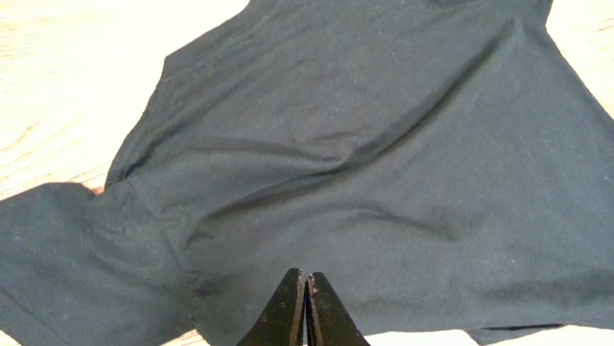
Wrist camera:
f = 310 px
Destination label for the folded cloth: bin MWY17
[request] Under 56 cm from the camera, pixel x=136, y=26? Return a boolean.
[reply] True
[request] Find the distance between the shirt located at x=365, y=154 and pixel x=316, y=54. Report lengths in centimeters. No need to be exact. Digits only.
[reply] 11
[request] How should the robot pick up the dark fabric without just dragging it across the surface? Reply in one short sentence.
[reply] Pinch a raised fold or an edge of the fabric firmly and lift it slowly.
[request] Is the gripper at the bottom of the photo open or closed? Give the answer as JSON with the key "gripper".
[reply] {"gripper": "closed"}
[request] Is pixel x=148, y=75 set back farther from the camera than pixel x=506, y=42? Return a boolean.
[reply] False
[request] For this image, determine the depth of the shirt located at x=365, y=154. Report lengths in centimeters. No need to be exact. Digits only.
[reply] 30
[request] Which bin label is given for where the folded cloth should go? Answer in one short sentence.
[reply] The folded cloth should go to bin MWY17.
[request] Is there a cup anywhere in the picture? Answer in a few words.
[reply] No, there isn't.
